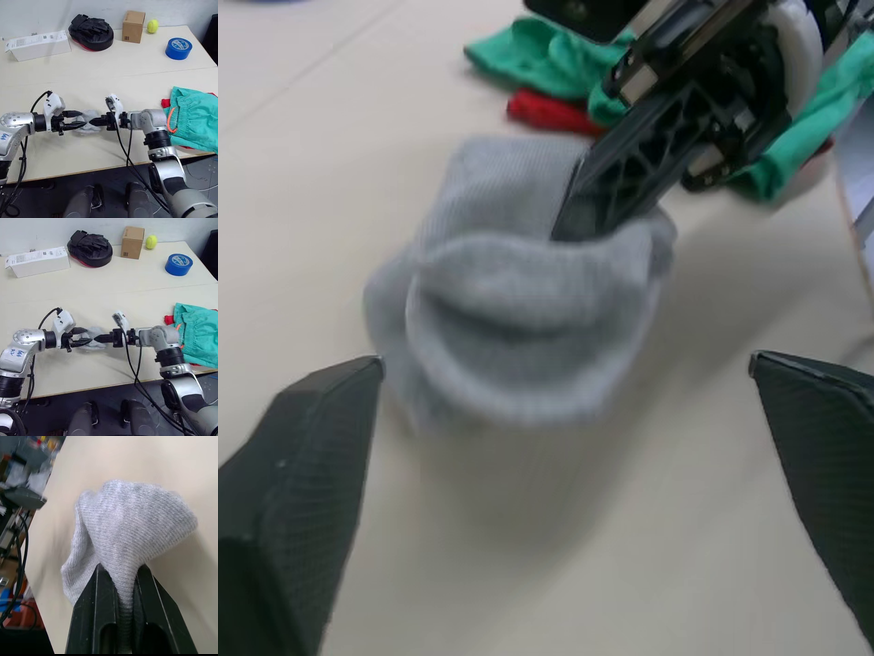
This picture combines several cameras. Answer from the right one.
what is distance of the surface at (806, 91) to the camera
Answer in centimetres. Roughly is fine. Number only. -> 18
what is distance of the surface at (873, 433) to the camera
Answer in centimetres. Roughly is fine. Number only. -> 7
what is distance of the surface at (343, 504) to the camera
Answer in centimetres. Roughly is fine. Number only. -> 7
